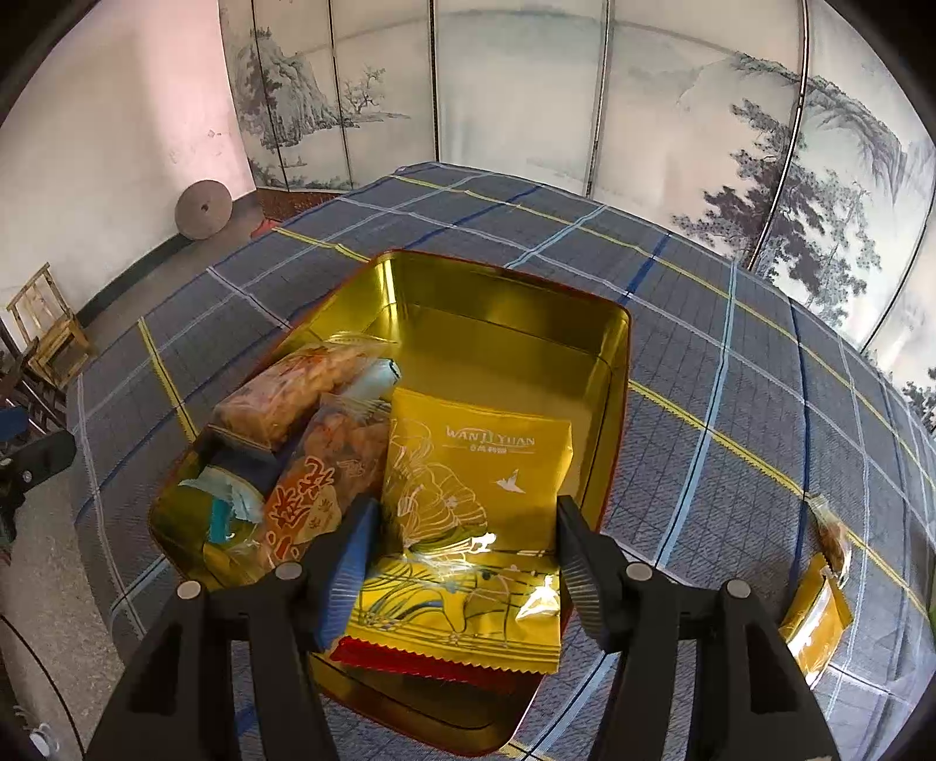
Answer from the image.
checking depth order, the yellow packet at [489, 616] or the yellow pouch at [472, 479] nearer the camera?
yellow packet

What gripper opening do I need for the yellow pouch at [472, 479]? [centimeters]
5.5

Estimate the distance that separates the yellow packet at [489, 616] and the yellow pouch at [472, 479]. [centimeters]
4.3

